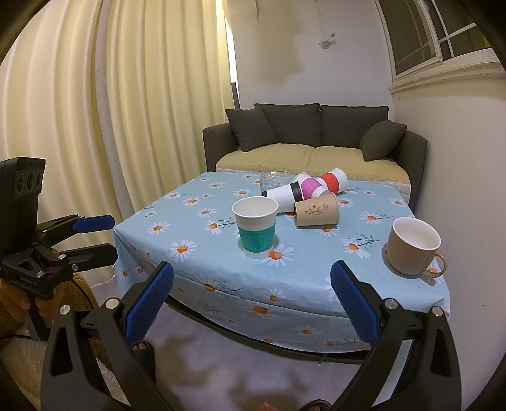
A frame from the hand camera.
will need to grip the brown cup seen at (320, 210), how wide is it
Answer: I'd estimate 2.3 in.
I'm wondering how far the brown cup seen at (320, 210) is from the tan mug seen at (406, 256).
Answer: Looks like 7.8 in.
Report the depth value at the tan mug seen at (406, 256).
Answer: 8.7 in from the camera.
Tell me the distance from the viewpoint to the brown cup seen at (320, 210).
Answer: 14.8 in from the camera.
